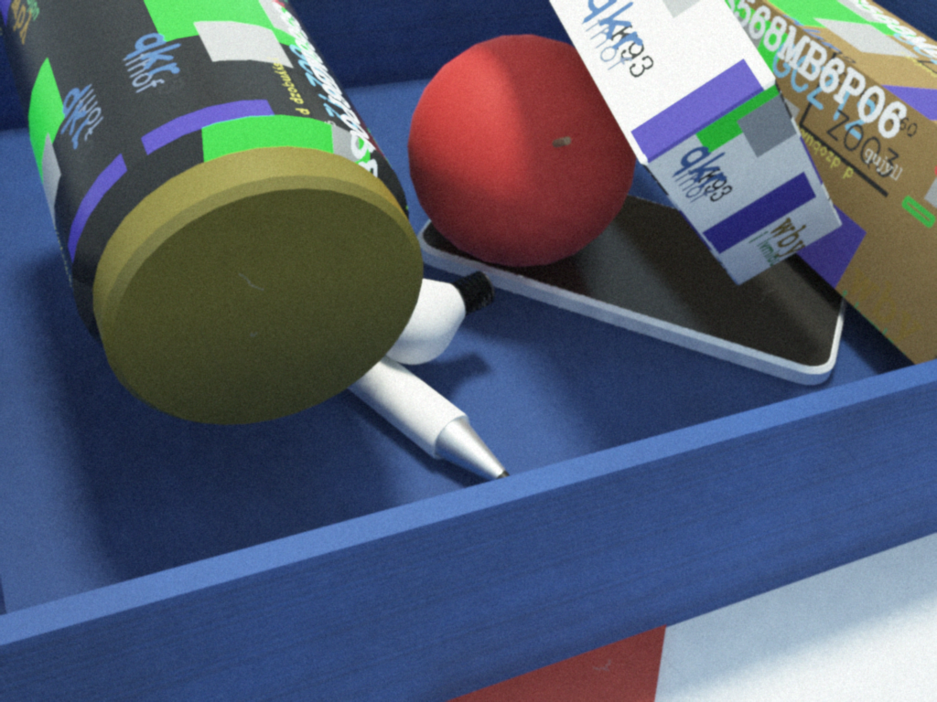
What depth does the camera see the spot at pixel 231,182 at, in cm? 23.0 cm
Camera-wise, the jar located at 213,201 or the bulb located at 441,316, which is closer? the jar
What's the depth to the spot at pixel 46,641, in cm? 19.4 cm
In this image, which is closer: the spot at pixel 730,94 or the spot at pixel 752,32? the spot at pixel 730,94
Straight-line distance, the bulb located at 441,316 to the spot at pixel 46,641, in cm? 16.3 cm
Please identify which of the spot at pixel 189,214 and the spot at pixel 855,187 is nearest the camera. the spot at pixel 189,214
